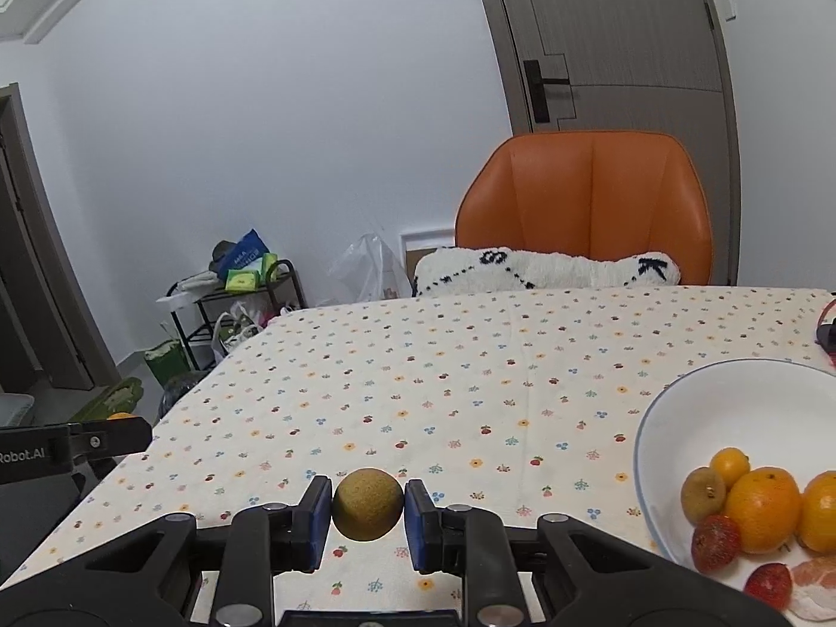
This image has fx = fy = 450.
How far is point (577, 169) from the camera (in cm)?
66.3
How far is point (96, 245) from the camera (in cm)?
219.8
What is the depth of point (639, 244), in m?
0.608
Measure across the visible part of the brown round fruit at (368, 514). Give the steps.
Real size ≈ 2.3 cm
Edge pixels: (368, 468), (368, 541)
Size in the image = 541 - 468 = 73 px
